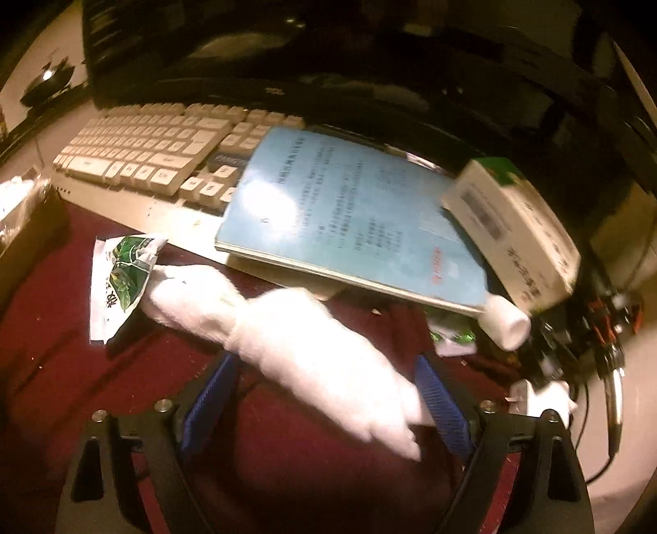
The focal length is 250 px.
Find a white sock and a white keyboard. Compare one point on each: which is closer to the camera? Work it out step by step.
White sock: pixel (295, 341), depth ≈ 9.2 cm
White keyboard: pixel (152, 147), depth ≈ 17.0 cm
Depths: 9.2 < 17.0
Closer to the camera: white sock
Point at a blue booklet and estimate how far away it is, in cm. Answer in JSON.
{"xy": [348, 213], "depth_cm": 14.9}
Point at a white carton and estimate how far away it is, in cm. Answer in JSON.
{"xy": [513, 231], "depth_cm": 11.6}
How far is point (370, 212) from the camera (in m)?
0.151
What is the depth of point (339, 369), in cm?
9.2
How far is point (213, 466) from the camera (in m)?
0.088
